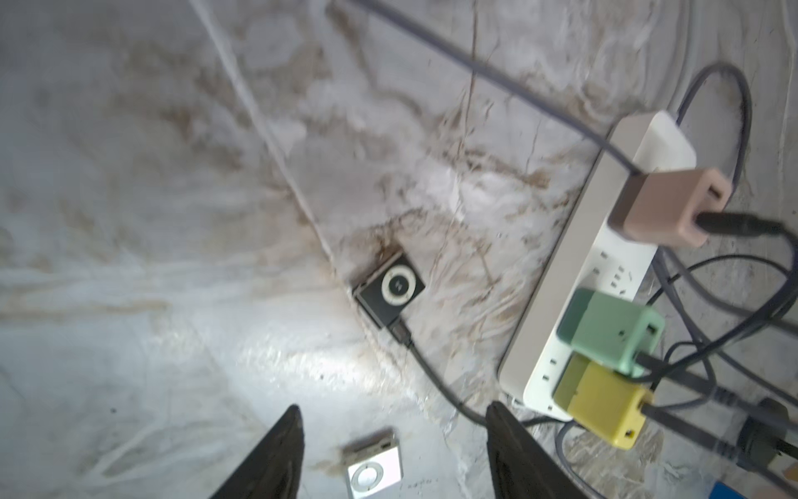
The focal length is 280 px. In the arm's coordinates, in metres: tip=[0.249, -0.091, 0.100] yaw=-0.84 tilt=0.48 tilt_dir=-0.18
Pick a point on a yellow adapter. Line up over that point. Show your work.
Yellow adapter: at (594, 394)
Spot straight below the gripper: (339, 318)
Error right in the picture ≈ 0.173 m
Error up in the picture ≈ -0.061 m
Picture right, in the arm's axes = (cos(yaw), sin(yaw)) = (cos(-0.84), sin(-0.84)) = (0.667, -0.745)
Picture up, in the arm's axes = (-sin(yaw), cos(yaw)) = (0.745, 0.667)
Move = error right × picture right + error up × picture up = 0.173 × (0.667, -0.745) + (-0.061) × (0.745, 0.667) = (0.070, -0.170) m
Target = tip + move = (0.249, -0.091) + (0.070, -0.170) = (0.319, -0.261) m
Length of the move = √(0.070² + (-0.170)²) = 0.184 m
Already lined up (within 0.02 m)? 0.184 ≥ 0.02, so no
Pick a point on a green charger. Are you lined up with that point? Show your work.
Green charger: at (611, 328)
Spot straight below the gripper: (339, 318)
Error right in the picture ≈ 0.171 m
Error up in the picture ≈ -0.011 m
Picture right, in the arm's axes = (cos(yaw), sin(yaw)) = (cos(-0.84), sin(-0.84)) = (0.667, -0.745)
Picture up, in the arm's axes = (-sin(yaw), cos(yaw)) = (0.745, 0.667)
Move = error right × picture right + error up × picture up = 0.171 × (0.667, -0.745) + (-0.011) × (0.745, 0.667) = (0.106, -0.135) m
Target = tip + move = (0.249, -0.091) + (0.106, -0.135) = (0.355, -0.226) m
Length of the move = √(0.106² + (-0.135)²) = 0.172 m
Lined up (within 0.02 m)? 0.172 ≥ 0.02, so no
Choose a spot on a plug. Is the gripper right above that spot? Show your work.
Plug: at (661, 203)
Spot straight below the gripper: (339, 318)
Error right in the picture ≈ 0.202 m
Error up in the picture ≈ 0.066 m
Picture right, in the arm's axes = (cos(yaw), sin(yaw)) = (cos(-0.84), sin(-0.84)) = (0.667, -0.745)
Picture up, in the arm's axes = (-sin(yaw), cos(yaw)) = (0.745, 0.667)
Move = error right × picture right + error up × picture up = 0.202 × (0.667, -0.745) + 0.066 × (0.745, 0.667) = (0.184, -0.106) m
Target = tip + move = (0.249, -0.091) + (0.184, -0.106) = (0.433, -0.197) m
Length of the move = √(0.184² + (-0.106)²) = 0.212 m
Lined up (within 0.02 m)? 0.212 ≥ 0.02, so no
